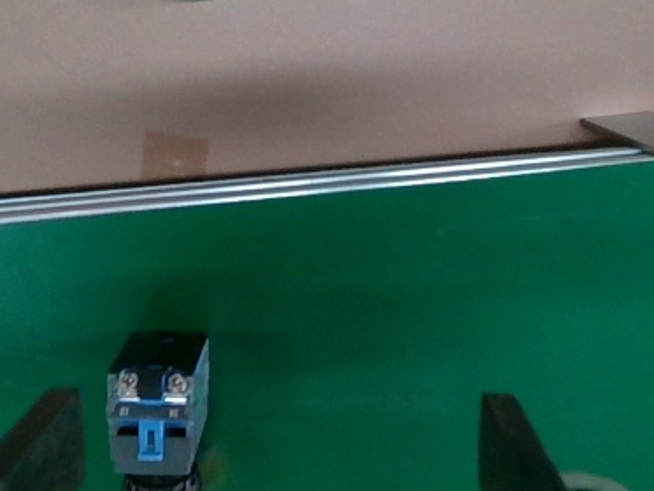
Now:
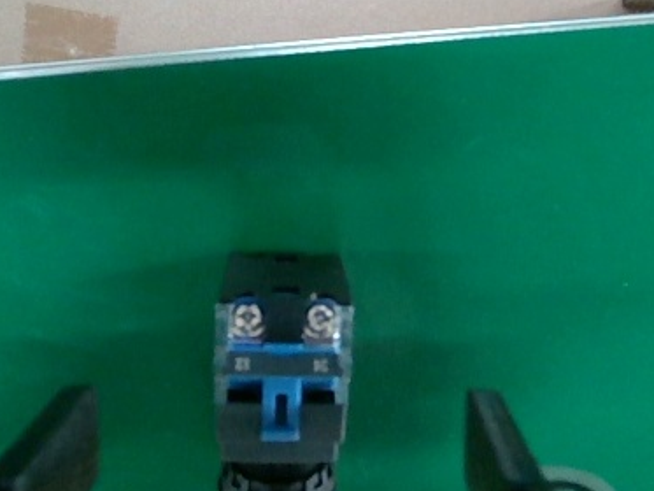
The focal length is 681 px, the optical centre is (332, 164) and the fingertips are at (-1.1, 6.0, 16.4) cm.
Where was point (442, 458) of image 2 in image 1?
[434, 462]
